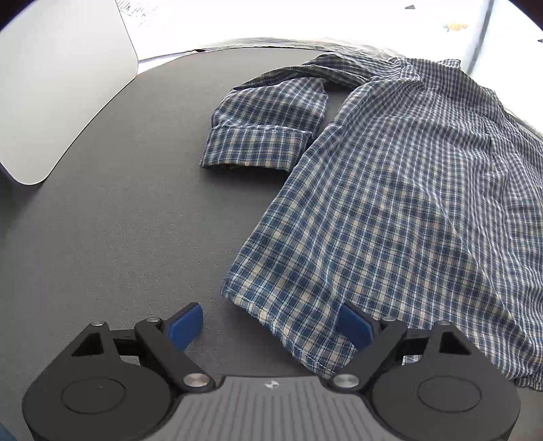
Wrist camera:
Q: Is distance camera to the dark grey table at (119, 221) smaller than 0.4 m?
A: Yes.
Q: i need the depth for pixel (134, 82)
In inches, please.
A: 14.4 in.
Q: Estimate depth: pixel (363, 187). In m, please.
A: 0.209 m.
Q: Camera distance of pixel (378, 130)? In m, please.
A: 0.255 m.
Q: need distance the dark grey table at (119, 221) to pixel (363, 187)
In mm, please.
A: 217 mm.
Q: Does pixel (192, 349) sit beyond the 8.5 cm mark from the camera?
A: Yes.
